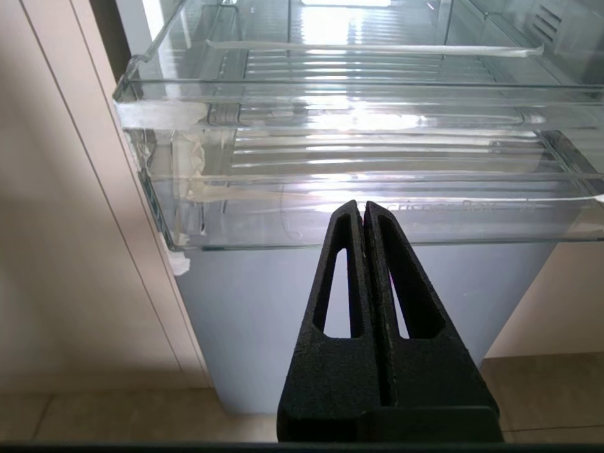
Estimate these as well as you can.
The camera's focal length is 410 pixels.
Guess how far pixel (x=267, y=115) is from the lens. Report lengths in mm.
roughly 266mm
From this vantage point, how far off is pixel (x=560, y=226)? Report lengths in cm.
roughly 36.0cm
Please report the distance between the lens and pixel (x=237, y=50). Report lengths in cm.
roughly 53.7cm
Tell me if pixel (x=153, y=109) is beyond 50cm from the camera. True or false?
false
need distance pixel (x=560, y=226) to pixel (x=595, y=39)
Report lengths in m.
roughly 0.247m
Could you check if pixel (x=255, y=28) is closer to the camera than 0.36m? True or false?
false
